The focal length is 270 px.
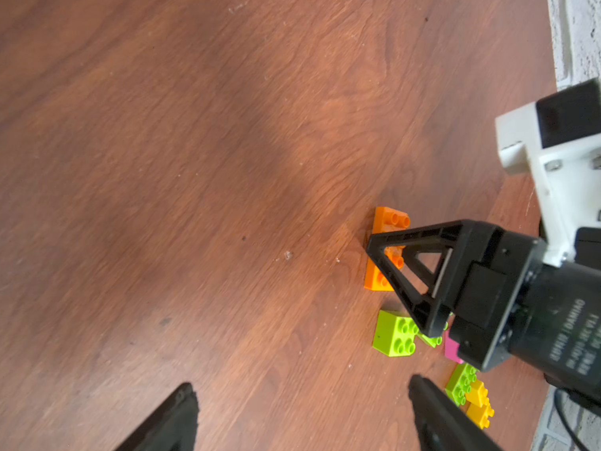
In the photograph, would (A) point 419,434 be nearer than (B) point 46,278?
Yes

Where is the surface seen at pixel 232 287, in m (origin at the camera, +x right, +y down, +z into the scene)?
(-0.040, 0.035, 0.158)

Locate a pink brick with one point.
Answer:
[450, 350]

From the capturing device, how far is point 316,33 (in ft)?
0.586

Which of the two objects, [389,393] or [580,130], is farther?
[389,393]

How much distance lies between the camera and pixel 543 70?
0.399 metres

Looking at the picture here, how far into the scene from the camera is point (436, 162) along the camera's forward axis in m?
0.265

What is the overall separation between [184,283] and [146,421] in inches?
3.05

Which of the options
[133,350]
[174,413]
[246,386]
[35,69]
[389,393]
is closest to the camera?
[174,413]

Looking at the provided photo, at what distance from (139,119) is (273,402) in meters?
0.177

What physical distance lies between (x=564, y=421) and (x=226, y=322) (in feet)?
2.783

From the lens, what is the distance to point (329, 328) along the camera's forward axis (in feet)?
0.660

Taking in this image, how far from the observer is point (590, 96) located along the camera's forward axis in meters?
0.141

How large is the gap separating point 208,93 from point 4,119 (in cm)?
8.0

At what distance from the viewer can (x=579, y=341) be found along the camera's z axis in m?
0.118

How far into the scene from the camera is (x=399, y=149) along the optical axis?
232 mm

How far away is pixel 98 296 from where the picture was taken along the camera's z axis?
0.123 m

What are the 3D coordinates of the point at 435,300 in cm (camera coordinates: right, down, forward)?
(8.1, 4.3, 15.7)
